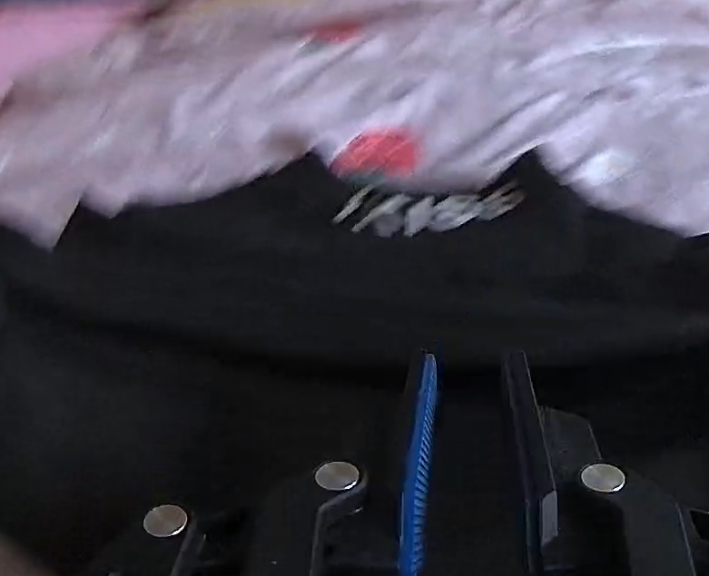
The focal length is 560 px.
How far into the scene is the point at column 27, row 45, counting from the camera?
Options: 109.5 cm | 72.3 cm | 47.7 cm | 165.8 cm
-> 72.3 cm
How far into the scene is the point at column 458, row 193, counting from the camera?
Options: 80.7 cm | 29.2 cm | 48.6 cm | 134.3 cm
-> 29.2 cm
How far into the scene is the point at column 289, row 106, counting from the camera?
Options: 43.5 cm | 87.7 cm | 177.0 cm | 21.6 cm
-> 43.5 cm
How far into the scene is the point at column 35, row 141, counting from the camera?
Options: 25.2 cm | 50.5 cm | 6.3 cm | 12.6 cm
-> 50.5 cm
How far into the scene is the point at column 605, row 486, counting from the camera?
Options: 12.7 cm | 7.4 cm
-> 7.4 cm
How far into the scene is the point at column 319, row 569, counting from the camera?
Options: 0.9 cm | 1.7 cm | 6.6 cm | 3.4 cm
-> 6.6 cm
